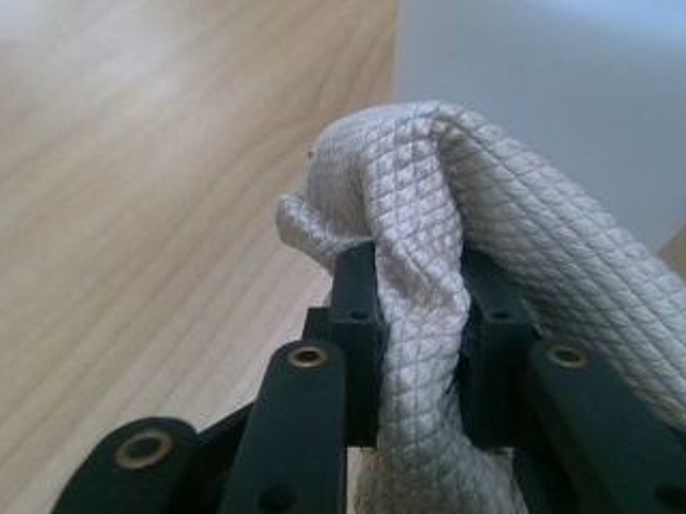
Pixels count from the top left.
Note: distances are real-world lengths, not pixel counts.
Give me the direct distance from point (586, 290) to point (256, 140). ~164 mm
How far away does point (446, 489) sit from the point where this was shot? ~76 mm
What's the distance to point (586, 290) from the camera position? ~81 mm
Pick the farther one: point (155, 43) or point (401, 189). point (155, 43)
